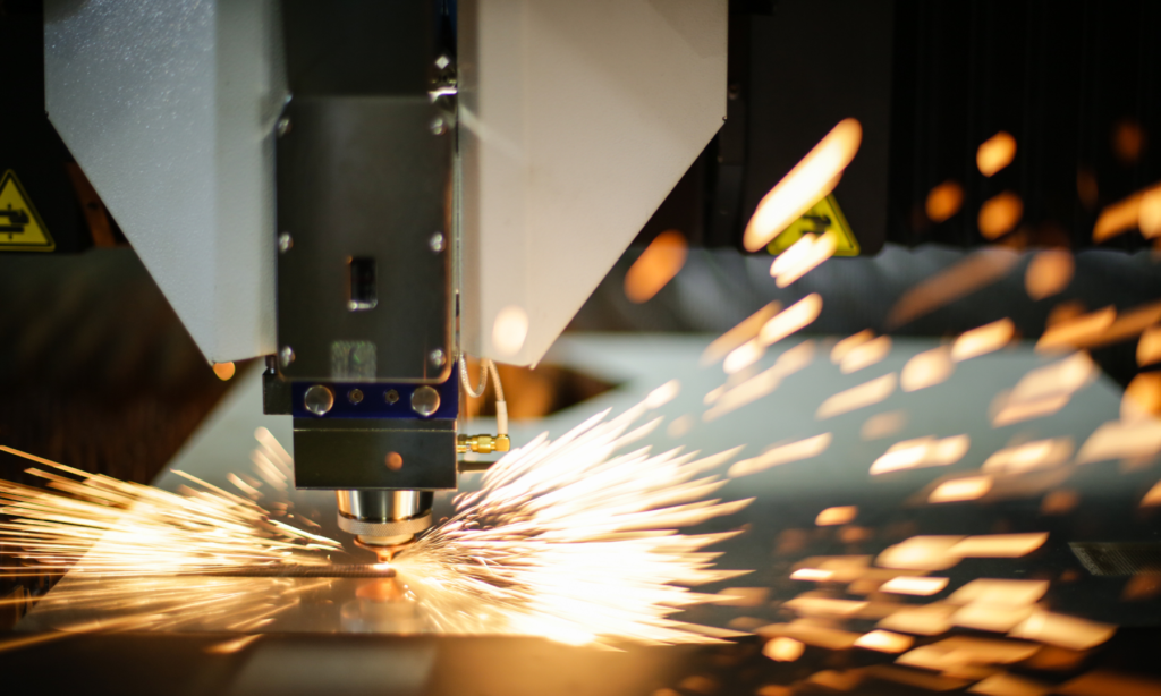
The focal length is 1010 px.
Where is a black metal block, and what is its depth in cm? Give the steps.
Position in the image: (365, 238)
Endpoints: (363, 96), (367, 380)
Size in pixels = √((367 - 363)² + (380 - 96)²) = 284 px
True size ≈ 13.3 cm
Depth = focal length · true size / size in pixels = 1010 · 13.3 / 284 = 47.3 cm
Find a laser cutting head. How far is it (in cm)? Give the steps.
Position in the image: (384, 517)
Endpoints: (339, 517), (431, 517)
Size in pixels = 431 - 339 = 92 px
True size ≈ 4.9 cm
Depth = focal length · true size / size in pixels = 1010 · 4.9 / 92 = 53.8 cm
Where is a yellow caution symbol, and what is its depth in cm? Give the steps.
Position in the image: (819, 226)
Endpoints: (767, 246), (850, 226)
Size in pixels = √((850 - 767)² + (246 - 226)²) = 85 px
True size ≈ 6.0 cm
Depth = focal length · true size / size in pixels = 1010 · 6.0 / 85 = 71.3 cm
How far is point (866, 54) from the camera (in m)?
0.66
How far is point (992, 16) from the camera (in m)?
0.84
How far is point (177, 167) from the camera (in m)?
0.50
